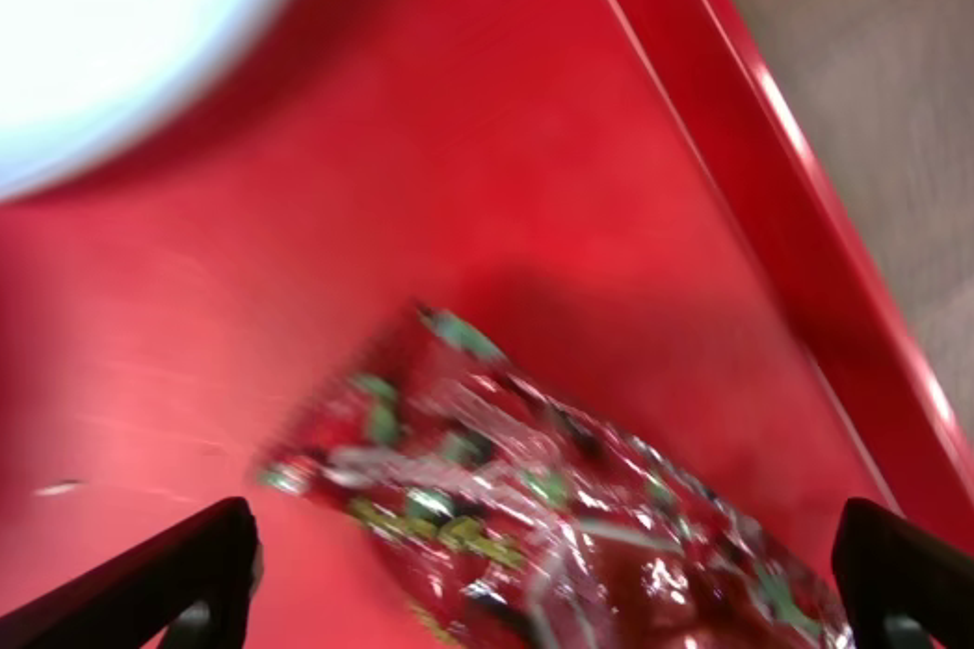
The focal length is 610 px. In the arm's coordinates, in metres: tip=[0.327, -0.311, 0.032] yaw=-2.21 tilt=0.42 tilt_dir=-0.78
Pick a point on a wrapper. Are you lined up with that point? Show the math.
Wrapper: at (556, 543)
Going straight down, the gripper lands at: (538, 477)
Gap right in the image ≈ 0.004 m
Gap up in the image ≈ -0.014 m
Image right, in the arm's axes = (cos(yaw), sin(yaw)) = (cos(-2.21), sin(-2.21)) = (-0.597, -0.803)
Image up, in the arm's axes = (-sin(yaw), cos(yaw)) = (0.803, -0.597)
Move = gap right × image right + gap up × image up = 0.004 × (-0.597, -0.803) + (-0.014) × (0.803, -0.597) = (-0.014, 0.005) m
Target = tip + move = (0.327, -0.311) + (-0.014, 0.005) = (0.313, -0.306) m
Length of the move = √((-0.014)² + 0.005²) = 0.015 m
Lined up (within 0.02 m)? 0.015 < 0.02, so yes
